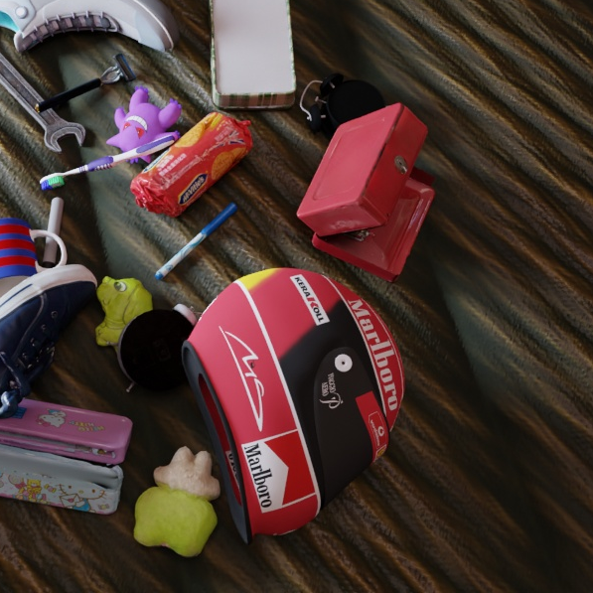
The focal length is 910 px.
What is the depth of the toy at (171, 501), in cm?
101.7
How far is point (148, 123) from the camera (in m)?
1.166
